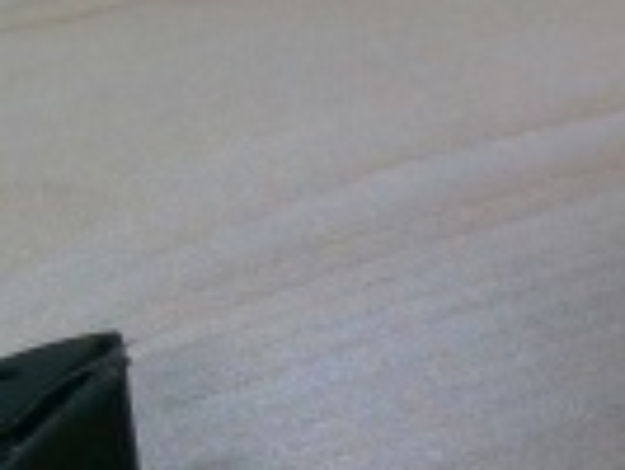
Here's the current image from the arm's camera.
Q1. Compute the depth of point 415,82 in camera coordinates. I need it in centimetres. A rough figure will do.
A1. Point 415,82 sits about 15 centimetres away.

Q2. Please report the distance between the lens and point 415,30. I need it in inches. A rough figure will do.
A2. Around 6 inches.

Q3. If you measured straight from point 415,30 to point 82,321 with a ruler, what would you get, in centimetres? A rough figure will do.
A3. Roughly 6 centimetres.

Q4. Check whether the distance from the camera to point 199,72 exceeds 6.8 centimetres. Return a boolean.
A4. true

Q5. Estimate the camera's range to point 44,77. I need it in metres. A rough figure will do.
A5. Estimated at 0.16 metres.

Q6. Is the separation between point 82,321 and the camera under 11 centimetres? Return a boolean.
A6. false

